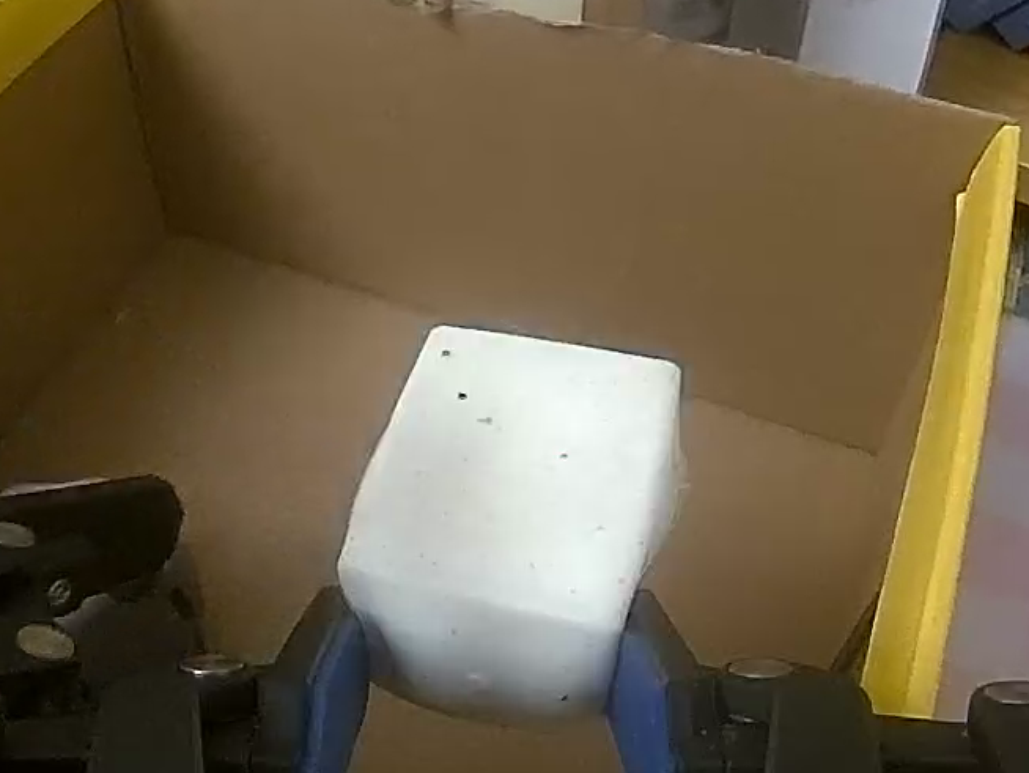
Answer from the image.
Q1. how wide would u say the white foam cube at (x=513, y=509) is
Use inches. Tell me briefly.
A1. Looks like 1.5 inches.

